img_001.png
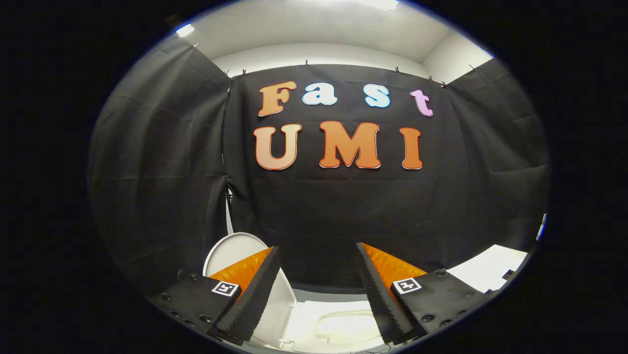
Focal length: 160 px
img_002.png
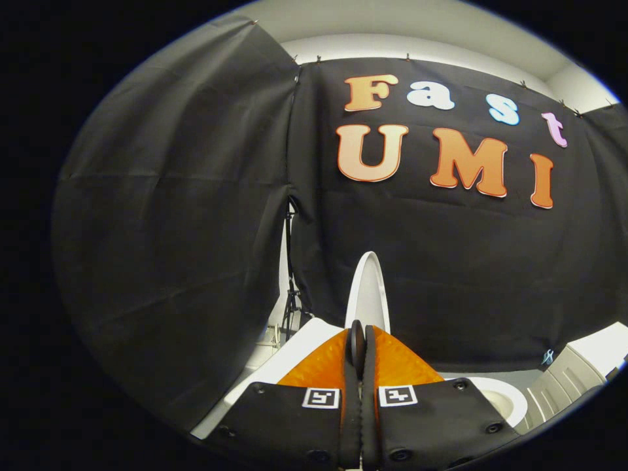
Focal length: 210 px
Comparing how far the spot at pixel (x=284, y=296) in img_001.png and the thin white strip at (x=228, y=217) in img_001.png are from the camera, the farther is the thin white strip at (x=228, y=217) in img_001.png.
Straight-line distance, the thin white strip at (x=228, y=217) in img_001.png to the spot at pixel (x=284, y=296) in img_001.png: 959 mm.
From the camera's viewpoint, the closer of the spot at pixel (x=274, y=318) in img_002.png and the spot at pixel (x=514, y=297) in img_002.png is the spot at pixel (x=514, y=297) in img_002.png.
